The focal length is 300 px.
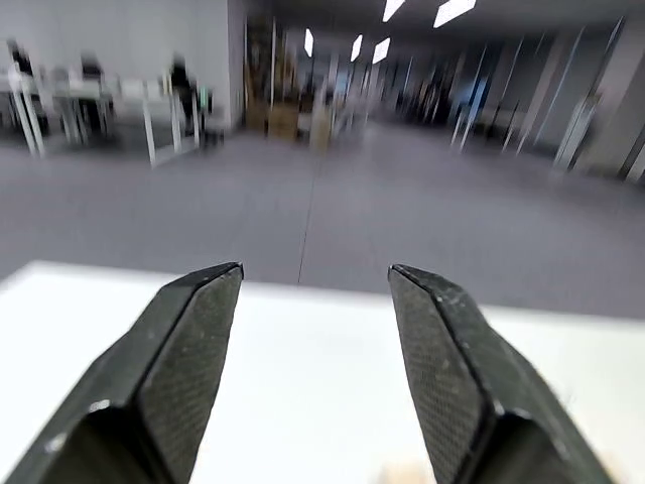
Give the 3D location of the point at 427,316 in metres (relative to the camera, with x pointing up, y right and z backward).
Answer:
(-0.013, 0.024, -0.070)

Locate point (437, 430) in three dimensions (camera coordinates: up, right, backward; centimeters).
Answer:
(-3.7, 2.4, -6.6)

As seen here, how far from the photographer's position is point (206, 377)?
72 mm

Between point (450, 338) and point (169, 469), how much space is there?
5.9 cm

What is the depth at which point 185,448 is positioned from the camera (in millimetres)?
63

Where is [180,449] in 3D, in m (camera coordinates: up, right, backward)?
(-0.038, -0.028, -0.061)

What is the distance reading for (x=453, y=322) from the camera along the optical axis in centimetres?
6.2

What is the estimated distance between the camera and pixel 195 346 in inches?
2.65

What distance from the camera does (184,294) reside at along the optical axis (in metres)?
0.070

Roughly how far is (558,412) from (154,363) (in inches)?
2.79

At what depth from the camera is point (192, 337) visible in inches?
2.61

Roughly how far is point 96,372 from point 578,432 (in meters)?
0.083

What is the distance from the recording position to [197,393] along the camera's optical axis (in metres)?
0.068

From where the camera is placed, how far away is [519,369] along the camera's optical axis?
0.055 metres

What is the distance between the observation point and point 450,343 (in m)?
0.060
